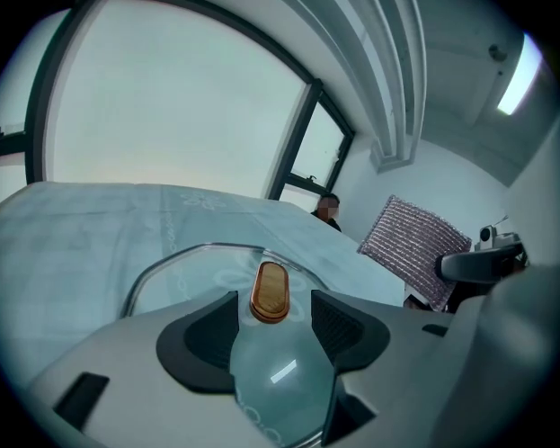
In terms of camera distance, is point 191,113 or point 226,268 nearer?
point 226,268

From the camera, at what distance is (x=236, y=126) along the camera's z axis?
2.503 ft

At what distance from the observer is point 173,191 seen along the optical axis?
41.4cm

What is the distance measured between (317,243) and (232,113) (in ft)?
3.018

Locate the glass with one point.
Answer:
[192,273]

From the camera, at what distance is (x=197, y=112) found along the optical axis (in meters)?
0.571

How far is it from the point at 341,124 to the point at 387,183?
4.044 ft

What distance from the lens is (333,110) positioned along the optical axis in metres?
1.088

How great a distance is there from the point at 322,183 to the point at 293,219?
124.3 centimetres

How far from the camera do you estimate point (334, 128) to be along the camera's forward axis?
51.11 inches

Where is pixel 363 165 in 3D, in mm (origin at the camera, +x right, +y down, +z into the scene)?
(1067, -754, 1497)

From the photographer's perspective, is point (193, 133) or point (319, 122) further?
point (319, 122)

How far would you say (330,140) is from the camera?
53.41 inches

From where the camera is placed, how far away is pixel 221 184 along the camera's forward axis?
906 millimetres

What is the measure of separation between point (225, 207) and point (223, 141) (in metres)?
0.597

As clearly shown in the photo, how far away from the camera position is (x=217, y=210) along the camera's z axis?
409mm

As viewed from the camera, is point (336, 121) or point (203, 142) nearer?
point (203, 142)

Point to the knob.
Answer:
(271, 291)

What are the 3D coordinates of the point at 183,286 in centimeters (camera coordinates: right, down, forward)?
(-12.8, 8.4, 14.8)
